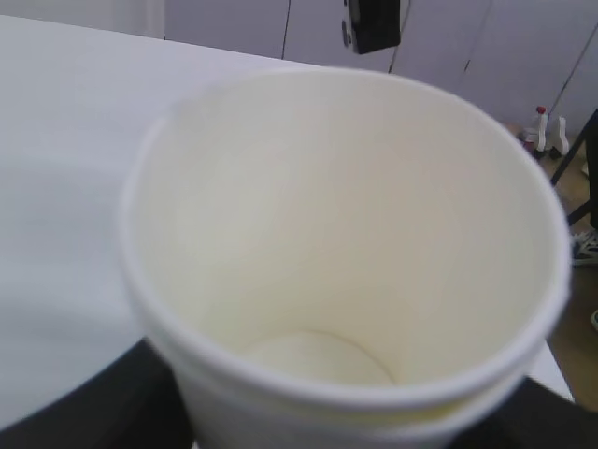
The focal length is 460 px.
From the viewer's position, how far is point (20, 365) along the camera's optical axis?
0.175m

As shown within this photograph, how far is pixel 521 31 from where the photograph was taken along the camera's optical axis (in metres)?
1.410

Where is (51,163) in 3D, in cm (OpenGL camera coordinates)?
(-14.2, 2.6, -26.6)

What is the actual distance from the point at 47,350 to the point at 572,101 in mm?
1809

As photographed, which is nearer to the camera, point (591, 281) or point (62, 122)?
point (62, 122)

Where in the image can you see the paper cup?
(346, 263)

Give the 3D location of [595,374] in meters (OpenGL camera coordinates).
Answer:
(0.655, -0.365, -1.023)

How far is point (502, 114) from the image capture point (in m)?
1.609

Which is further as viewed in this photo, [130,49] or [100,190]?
[130,49]

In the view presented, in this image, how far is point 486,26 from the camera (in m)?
1.389

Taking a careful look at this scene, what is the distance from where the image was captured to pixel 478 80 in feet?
4.942

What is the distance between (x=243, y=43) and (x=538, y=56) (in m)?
0.939

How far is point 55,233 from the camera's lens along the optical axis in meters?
0.227

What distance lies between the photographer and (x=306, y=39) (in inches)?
50.32

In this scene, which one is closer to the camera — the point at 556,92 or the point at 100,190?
the point at 100,190

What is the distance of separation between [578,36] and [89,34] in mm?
1525

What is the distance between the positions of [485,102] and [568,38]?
29.5 centimetres

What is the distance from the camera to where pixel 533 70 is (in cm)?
150.4
